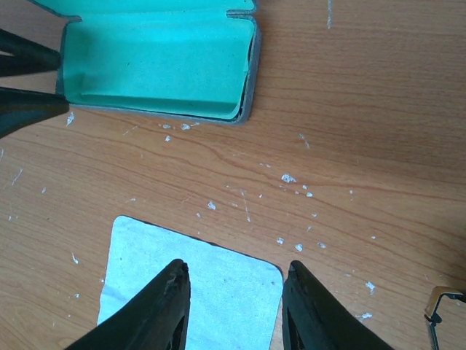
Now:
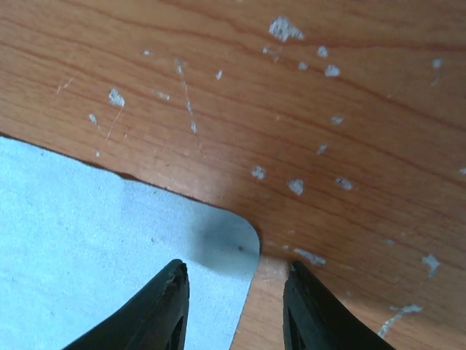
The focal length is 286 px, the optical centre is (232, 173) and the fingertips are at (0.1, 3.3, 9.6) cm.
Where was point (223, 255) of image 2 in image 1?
[263, 287]
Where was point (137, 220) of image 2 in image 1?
[217, 268]
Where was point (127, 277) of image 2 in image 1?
[207, 304]
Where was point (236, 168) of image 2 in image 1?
[269, 239]
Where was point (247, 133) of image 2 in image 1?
[274, 222]
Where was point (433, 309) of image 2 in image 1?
[377, 314]
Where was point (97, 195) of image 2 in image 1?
[195, 255]
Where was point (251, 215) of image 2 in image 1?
[277, 263]
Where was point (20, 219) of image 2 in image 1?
[147, 270]
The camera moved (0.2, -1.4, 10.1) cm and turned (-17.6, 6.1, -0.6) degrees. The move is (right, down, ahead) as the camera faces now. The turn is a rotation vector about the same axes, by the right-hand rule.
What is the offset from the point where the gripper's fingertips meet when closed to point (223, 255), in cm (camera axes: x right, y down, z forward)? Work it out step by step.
Match in image 1: (263, 287)
Lens distortion: small
Without the rotation = (263, 287) rotated by (17.6, -6.1, 0.6) degrees = (230, 193)
Parallax in y = 193 - 255 = -62 px
Pixels from centre = 193 - 173 = 20 px
Depth = (focal length * move down - pixels from centre * move ahead) / parallax = (286 * (-1.4) - 20 * 10.1) / (-62) = (-400.4 - 202) / (-62) = -602.4 / (-62) = 9.7 cm
Right of the camera = (x - centre x) * depth / focal length = (223 - 232) * 9.7 / 286 = -0.3 cm
Down from the camera = (y - centre y) * depth / focal length = (255 - 173) * 9.7 / 286 = 2.8 cm
Offset = (right, down, depth) - fingertips = (-0.3, 2.8, 9.7) - (0.1, 3.3, 9.6) = (-0.4, -0.5, 0.1) cm
Would closing now pinch that exact spot? yes
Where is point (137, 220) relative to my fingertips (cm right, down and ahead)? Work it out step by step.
Match in image 1: (217, 268)
Lens distortion: small
Without the rotation = (217, 268) rotated by (17.6, -6.1, 0.6) degrees = (187, 177)
Parallax in x = 187 - 137 = 50 px
Pixels from centre = 187 - 232 = -45 px
Depth = (focal length * move right - pixels from centre * move ahead) / parallax = (286 * 0.2 - (-45) * 10.1) / 50 = (57.2 - (-454.5)) / 50 = 511.7 / 50 = 10.2 cm
Right of the camera = (x - centre x) * depth / focal length = (137 - 232) * 10.2 / 286 = -3.4 cm
Down from the camera = (y - centre y) * depth / focal length = (220 - 173) * 10.2 / 286 = 1.7 cm
Offset = (right, down, depth) - fingertips = (-3.4, 1.7, 10.2) - (0.1, 3.3, 9.6) = (-3.5, -1.6, 0.6) cm
Would closing now pinch that exact spot? maybe
